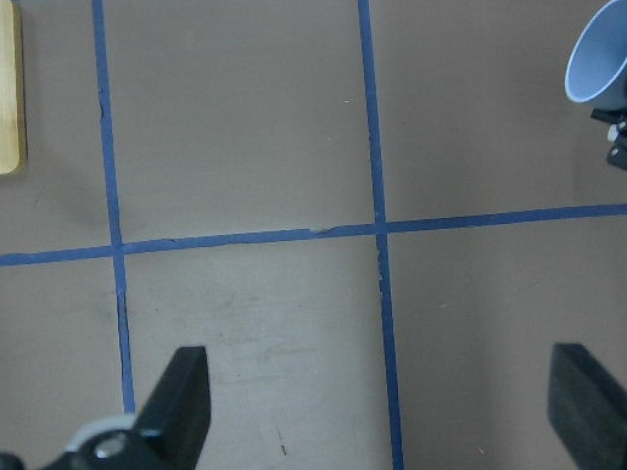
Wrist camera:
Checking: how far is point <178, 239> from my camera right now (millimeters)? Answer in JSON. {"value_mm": 517}
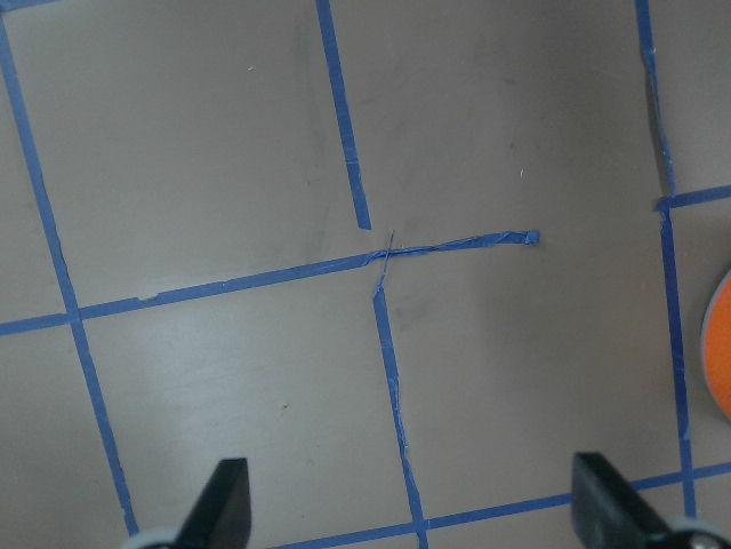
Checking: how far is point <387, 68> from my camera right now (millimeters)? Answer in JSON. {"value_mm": 401}
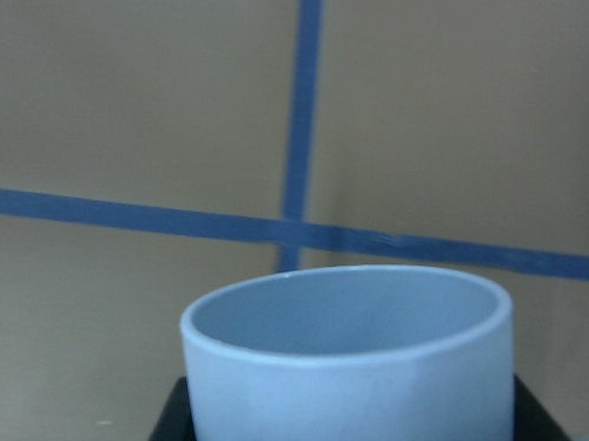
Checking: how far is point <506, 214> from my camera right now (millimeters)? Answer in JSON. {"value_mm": 219}
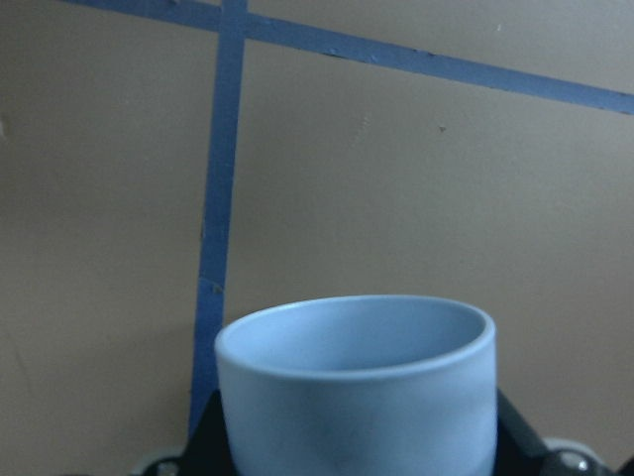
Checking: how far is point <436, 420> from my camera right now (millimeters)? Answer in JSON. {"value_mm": 113}
